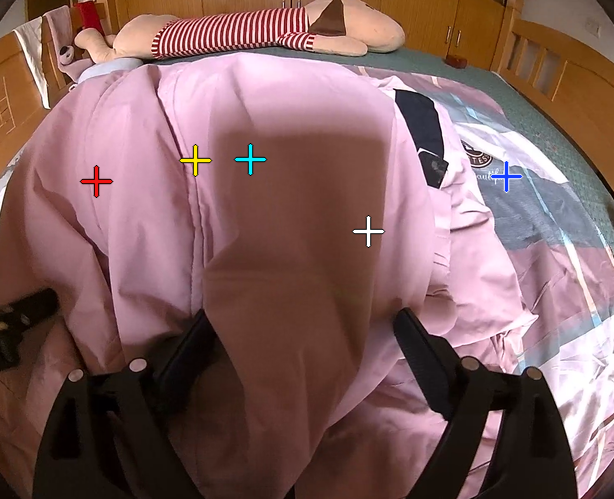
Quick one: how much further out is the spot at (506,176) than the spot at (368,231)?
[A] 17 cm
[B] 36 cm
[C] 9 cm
[A]
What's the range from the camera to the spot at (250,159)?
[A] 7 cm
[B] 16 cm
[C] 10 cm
[C]
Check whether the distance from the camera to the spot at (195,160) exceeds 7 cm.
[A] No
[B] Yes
[B]
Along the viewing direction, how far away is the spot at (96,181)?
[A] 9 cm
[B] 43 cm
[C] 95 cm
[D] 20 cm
[A]
